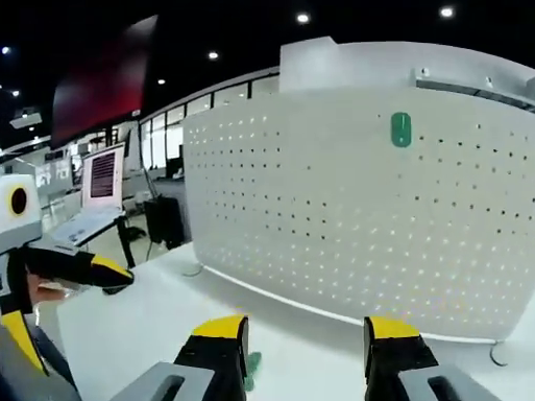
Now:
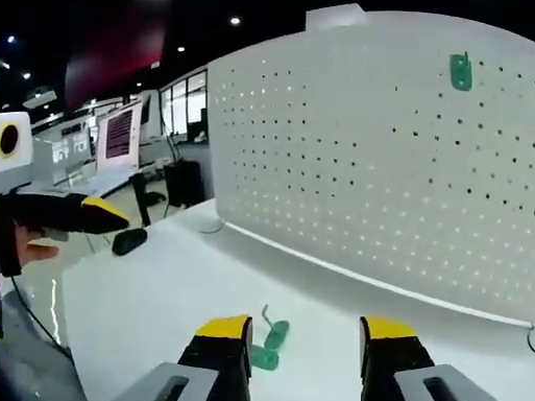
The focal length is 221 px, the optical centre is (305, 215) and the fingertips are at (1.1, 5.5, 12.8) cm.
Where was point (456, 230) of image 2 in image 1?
[423, 256]
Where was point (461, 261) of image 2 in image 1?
[430, 283]
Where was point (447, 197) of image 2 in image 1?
[409, 230]
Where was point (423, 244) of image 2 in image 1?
[393, 272]
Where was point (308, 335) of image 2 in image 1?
[283, 368]
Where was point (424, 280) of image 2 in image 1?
[399, 303]
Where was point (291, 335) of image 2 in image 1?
[264, 366]
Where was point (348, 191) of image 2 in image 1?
[317, 231]
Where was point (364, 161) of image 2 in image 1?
[334, 201]
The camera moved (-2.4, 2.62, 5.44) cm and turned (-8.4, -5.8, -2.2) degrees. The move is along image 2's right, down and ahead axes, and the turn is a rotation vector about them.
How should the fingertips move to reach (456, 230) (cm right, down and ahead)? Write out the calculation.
In image 1: (423, 256)
Lens distortion: too large to triangulate
Depth ≈ 22.8 cm
Right of the camera ≈ 18.7 cm
Down from the camera ≈ 1.8 cm
From the fingertips = (right, down, depth) − fingertips = (18.7, 1.8, 22.8) − (1.1, 5.5, 12.8) = (17.6, -3.7, 10.0) cm
Between the fingers? no
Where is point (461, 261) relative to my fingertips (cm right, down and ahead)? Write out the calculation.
In image 1: (430, 283)
Lens distortion: too large to triangulate
Depth ≈ 23.5 cm
Right of the camera ≈ 20.6 cm
Down from the camera ≈ 6.1 cm
From the fingertips = (right, down, depth) − fingertips = (20.6, 6.1, 23.5) − (1.1, 5.5, 12.8) = (19.5, 0.6, 10.7) cm
Between the fingers? no
